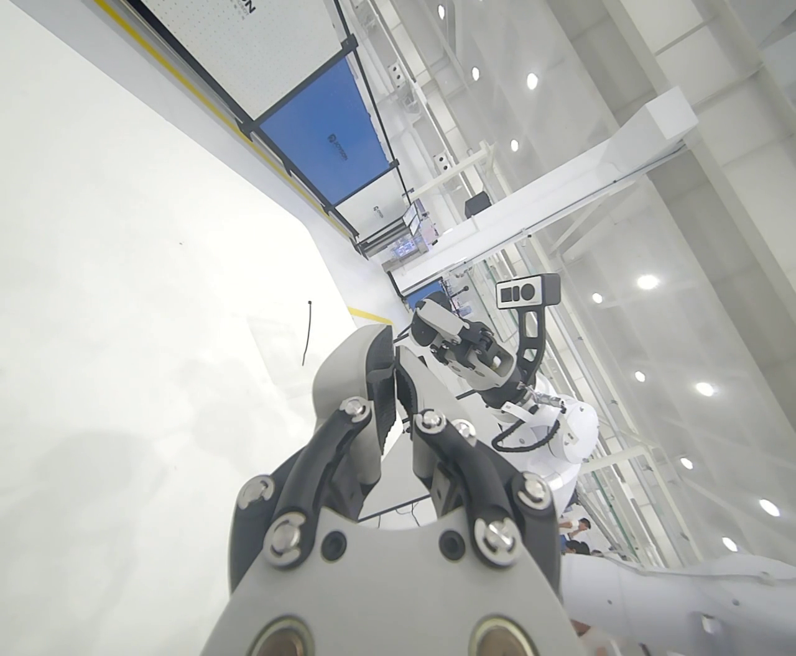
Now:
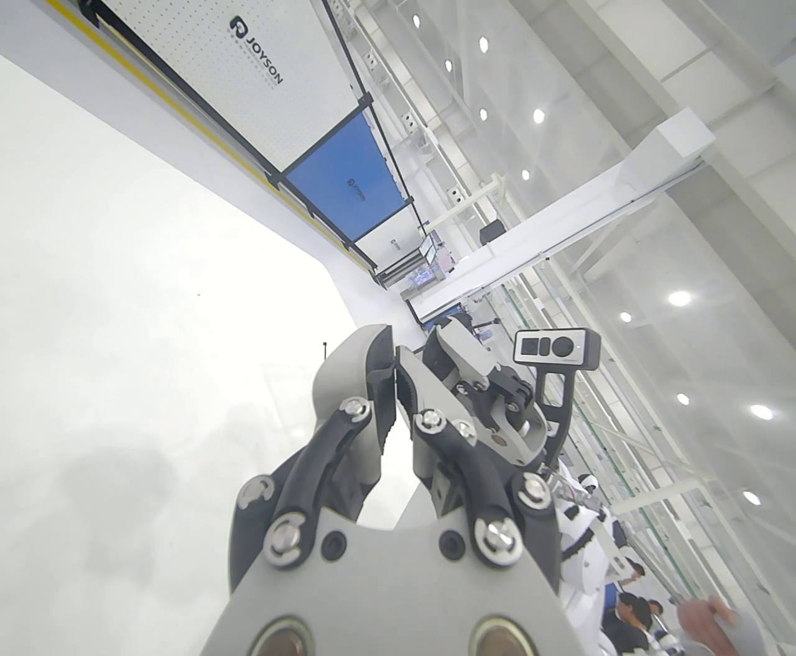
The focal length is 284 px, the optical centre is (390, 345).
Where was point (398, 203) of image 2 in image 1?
[383, 166]
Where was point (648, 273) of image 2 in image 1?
[621, 254]
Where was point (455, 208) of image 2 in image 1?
[441, 176]
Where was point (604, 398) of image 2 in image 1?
[570, 374]
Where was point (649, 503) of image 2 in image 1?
[600, 467]
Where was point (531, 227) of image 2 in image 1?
[516, 202]
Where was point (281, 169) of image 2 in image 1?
[254, 116]
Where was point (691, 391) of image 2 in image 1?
[648, 369]
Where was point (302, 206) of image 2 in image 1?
[278, 162]
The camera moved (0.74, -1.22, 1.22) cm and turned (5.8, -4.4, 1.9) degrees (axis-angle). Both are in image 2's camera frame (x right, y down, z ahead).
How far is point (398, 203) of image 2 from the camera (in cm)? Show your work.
Match in image 1: (383, 166)
Lens distortion: small
With the camera's turn undone = (383, 166) rotated by (-5.8, 4.4, -1.9) degrees = (399, 204)
Shift in x = 399 - 398 = 1 px, too small to triangulate
Depth by eye ~ 301.5 cm
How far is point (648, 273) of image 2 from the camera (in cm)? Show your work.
Match in image 1: (621, 254)
Lens distortion: small
With the camera's turn undone = (621, 254) rotated by (-5.8, 4.4, -1.9) degrees = (649, 272)
Shift in x = 649 - 648 = 1 px, too small to triangulate
Depth by eye ~ 315.7 cm
